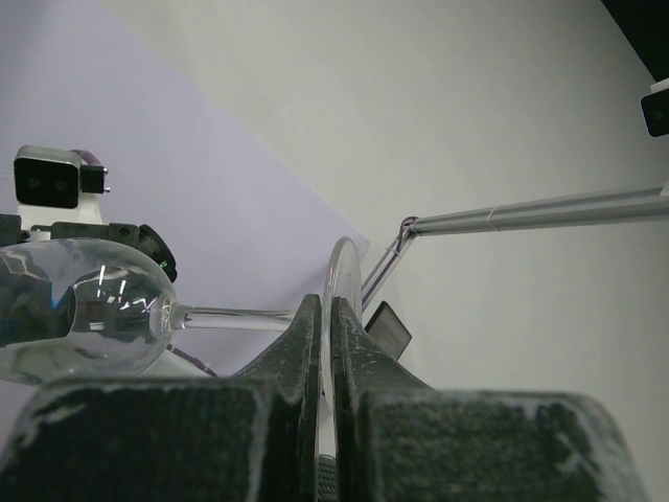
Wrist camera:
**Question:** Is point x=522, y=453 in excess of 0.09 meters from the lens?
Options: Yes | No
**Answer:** No

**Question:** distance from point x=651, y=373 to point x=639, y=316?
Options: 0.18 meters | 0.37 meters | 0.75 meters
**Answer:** 0.18 meters

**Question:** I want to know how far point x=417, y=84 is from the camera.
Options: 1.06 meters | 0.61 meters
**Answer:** 1.06 meters

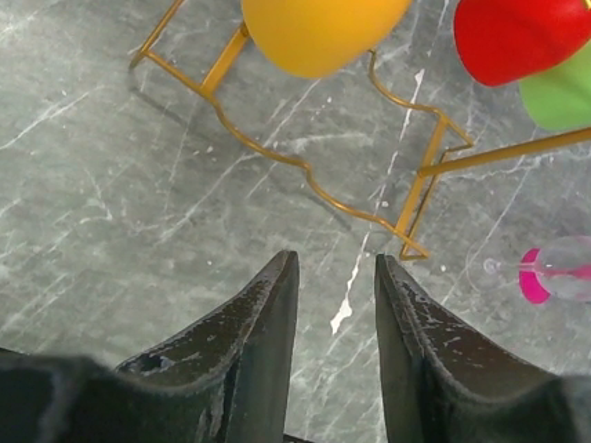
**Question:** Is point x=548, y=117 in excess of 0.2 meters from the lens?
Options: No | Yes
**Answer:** Yes

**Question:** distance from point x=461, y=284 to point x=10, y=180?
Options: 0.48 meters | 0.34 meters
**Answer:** 0.48 meters

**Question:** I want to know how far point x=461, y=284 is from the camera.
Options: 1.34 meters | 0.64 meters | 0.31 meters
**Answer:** 0.64 meters

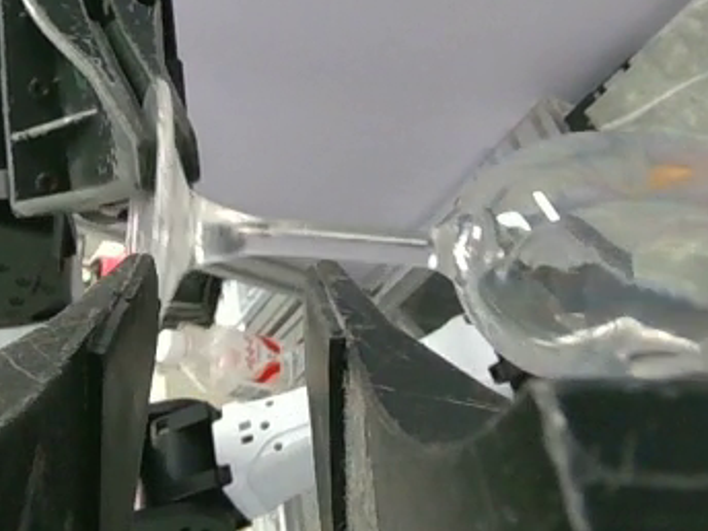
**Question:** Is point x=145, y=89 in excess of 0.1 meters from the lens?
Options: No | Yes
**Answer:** Yes

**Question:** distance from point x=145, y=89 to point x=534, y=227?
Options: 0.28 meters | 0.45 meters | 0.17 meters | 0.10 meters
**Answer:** 0.10 meters

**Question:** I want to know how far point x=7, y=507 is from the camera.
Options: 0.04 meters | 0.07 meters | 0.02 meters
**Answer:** 0.07 meters

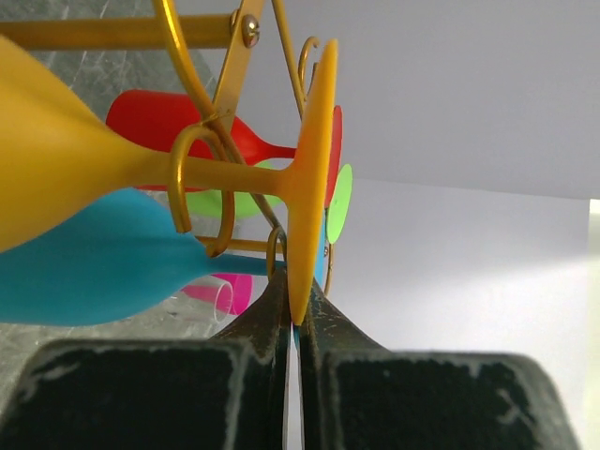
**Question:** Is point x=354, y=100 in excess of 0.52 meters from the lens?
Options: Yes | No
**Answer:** Yes

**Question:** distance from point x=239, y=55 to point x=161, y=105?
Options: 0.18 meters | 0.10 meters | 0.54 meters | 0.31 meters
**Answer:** 0.18 meters

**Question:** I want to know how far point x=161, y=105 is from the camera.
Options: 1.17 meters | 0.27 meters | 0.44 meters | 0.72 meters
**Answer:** 0.27 meters

